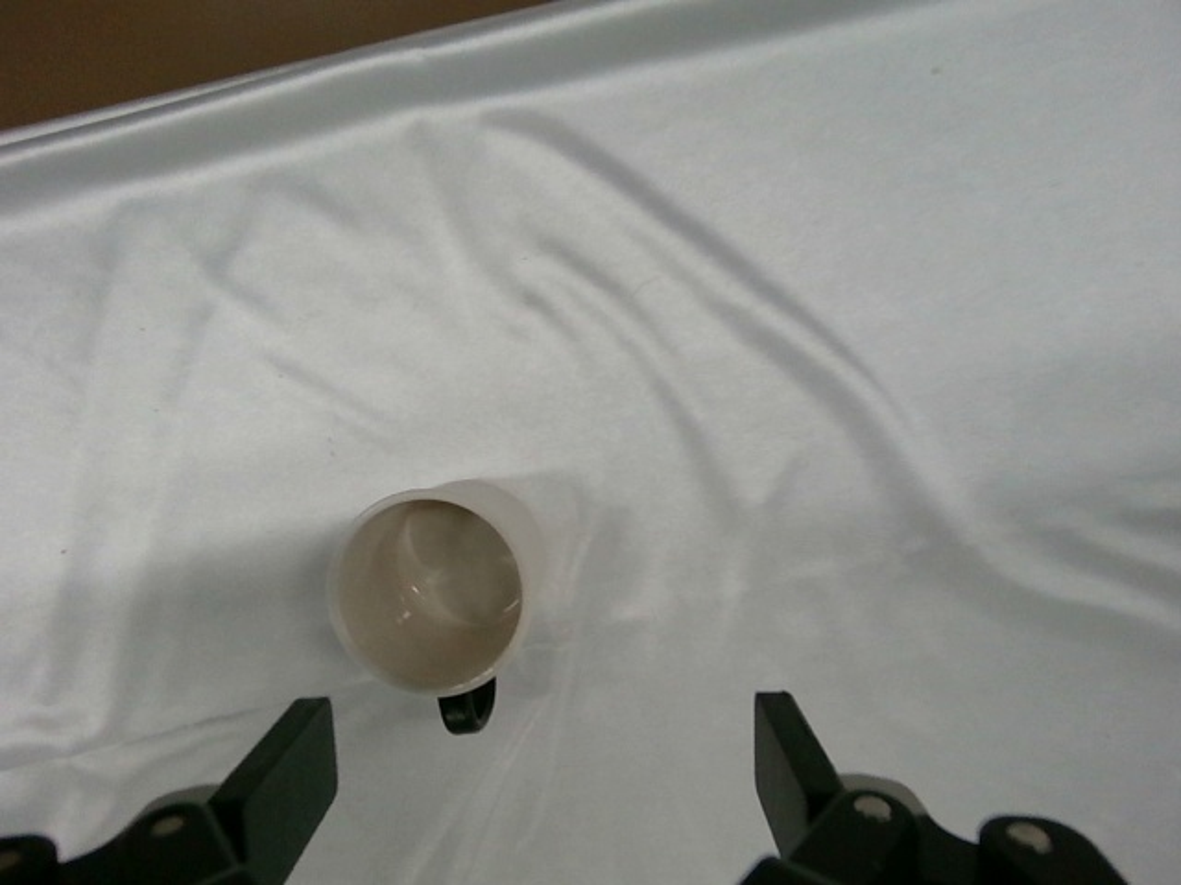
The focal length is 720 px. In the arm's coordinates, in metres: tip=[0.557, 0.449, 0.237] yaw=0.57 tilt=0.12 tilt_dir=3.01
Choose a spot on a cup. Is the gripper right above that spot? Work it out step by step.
Cup: pixel (436, 570)
Where the gripper would land: (610, 535)
Error right in the image ≈ -0.099 m
Error up in the image ≈ -0.019 m
Image right, in the arm's axes = (cos(yaw), sin(yaw)) = (cos(0.57), sin(0.57)) = (0.842, 0.540)
Image up, in the arm's axes = (-sin(yaw), cos(yaw)) = (-0.540, 0.842)
Move = error right × image right + error up × image up = -0.099 × (0.842, 0.540) + (-0.019) × (-0.540, 0.842) = (-0.073, -0.069) m
New position = tip + move = (0.557, 0.449) + (-0.073, -0.069) = (0.484, 0.380) m
Distance to move = √((-0.073)² + (-0.069)²) = 0.100 m
Lined up (within 0.02 m)? 0.100 ≥ 0.02, so no
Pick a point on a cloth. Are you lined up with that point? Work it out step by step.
Cloth: pixel (788, 294)
Where the gripper would land: (610, 535)
Error right in the image ≈ 0.098 m
Error up in the image ≈ 0.131 m
Image right, in the arm's axes = (cos(yaw), sin(yaw)) = (cos(0.57), sin(0.57)) = (0.842, 0.540)
Image up, in the arm's axes = (-sin(yaw), cos(yaw)) = (-0.540, 0.842)
Move = error right × image right + error up × image up = 0.098 × (0.842, 0.540) + 0.131 × (-0.540, 0.842) = (0.012, 0.163) m
New position = tip + move = (0.557, 0.449) + (0.012, 0.163) = (0.569, 0.612) m
Distance to move = √(0.012² + 0.163²) = 0.163 m
Lined up (within 0.02 m)? 0.163 ≥ 0.02, so no
